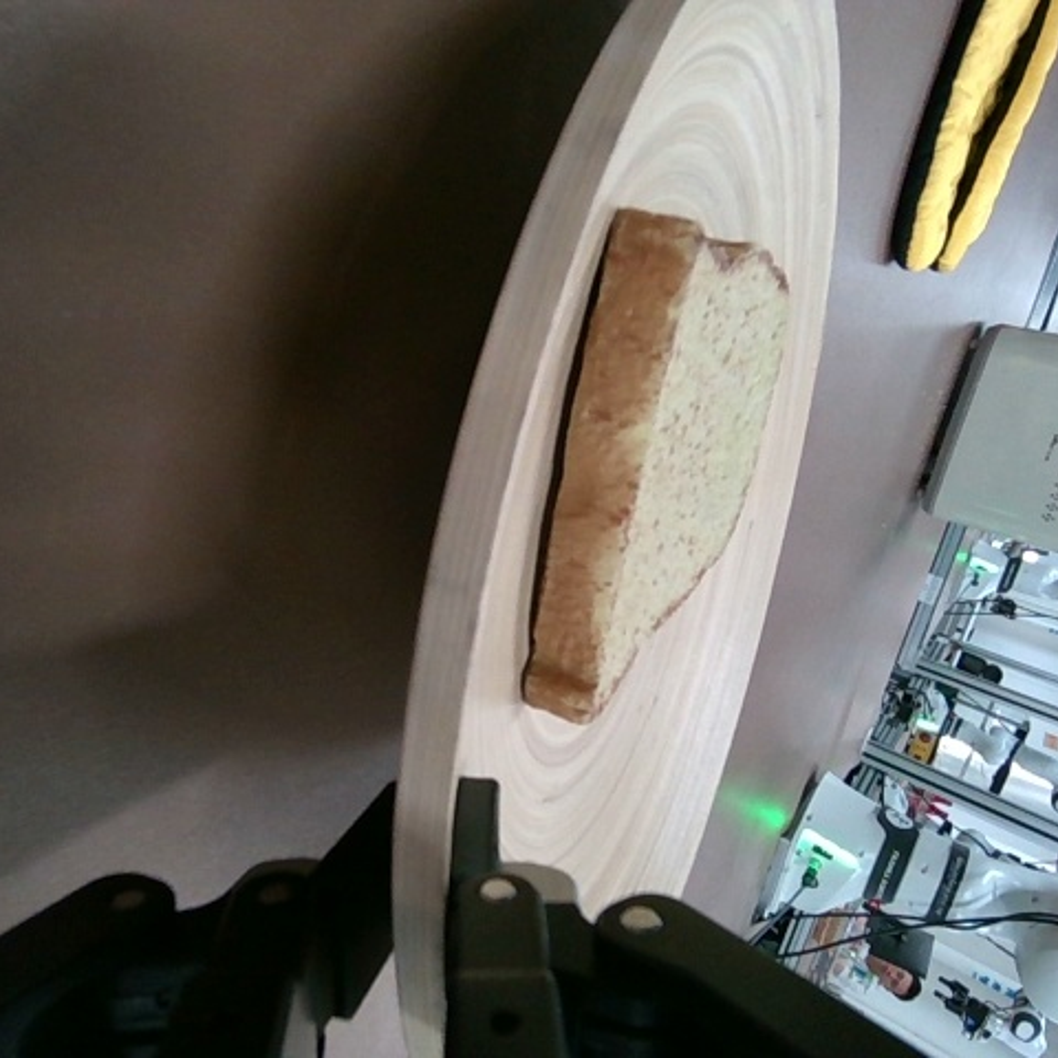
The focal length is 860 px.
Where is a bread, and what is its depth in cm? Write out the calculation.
Pixel: (688, 320)
Opposite edges: (592, 717), (709, 238)
Size in pixels = sqrt((709 - 592)^2 + (717 - 238)^2) = 493 px
Actual size: about 10.0 cm
Distance from the camera = focal length * actual size / size in pixels = 860 * 10.0 / 493 = 17.4 cm
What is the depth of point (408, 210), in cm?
17.1
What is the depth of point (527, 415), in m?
0.116
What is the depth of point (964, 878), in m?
1.108
